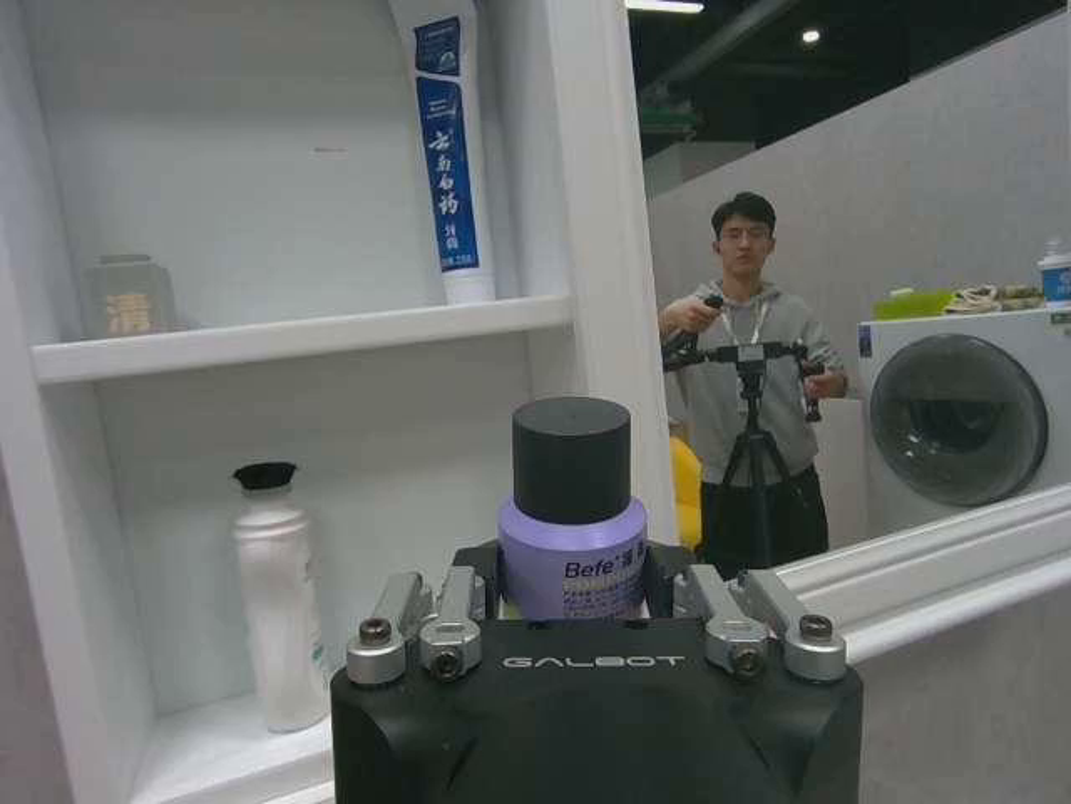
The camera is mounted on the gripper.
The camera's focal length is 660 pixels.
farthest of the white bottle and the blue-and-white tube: The blue-and-white tube
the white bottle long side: 5.7 inches
